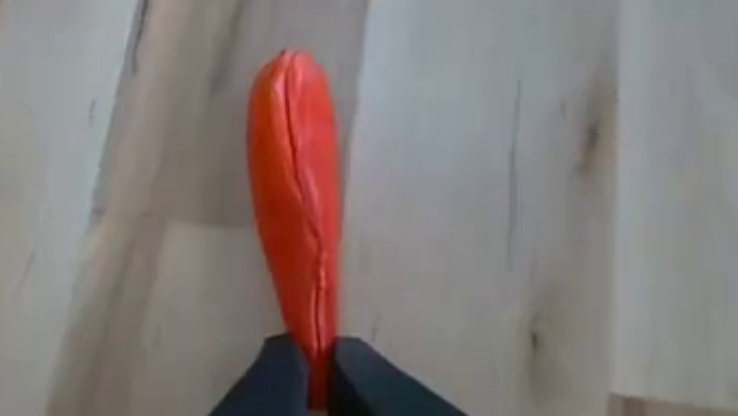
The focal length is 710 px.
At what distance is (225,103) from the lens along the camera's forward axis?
12.7cm

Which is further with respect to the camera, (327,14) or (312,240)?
(327,14)

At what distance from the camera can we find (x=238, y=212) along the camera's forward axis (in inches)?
4.76

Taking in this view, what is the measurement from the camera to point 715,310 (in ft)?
0.393

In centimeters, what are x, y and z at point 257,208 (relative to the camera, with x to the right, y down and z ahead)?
(-1.9, 0.0, 11.6)

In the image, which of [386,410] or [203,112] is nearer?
[386,410]

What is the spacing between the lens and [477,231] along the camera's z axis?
122mm

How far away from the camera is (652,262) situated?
12.2 cm

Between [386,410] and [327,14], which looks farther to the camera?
[327,14]

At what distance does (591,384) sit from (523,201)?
3.1 centimetres

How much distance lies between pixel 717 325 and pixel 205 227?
0.084 m

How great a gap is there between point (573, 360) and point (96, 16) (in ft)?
0.344

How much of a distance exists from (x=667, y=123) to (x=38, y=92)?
0.367 feet

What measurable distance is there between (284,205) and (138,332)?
0.033 meters

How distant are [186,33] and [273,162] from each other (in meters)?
0.036

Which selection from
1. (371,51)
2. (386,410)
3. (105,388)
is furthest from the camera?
(371,51)

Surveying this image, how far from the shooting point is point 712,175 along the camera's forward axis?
127 mm

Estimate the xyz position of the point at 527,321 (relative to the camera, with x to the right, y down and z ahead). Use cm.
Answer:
(2.5, 1.8, 11.8)

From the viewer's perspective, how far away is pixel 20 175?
0.121 meters

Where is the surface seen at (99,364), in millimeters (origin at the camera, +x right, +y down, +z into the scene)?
(-45, 26, 112)

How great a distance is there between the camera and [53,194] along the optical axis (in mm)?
120

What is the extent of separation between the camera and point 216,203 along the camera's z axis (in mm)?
121

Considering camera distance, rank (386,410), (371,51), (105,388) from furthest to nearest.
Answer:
(371,51)
(105,388)
(386,410)
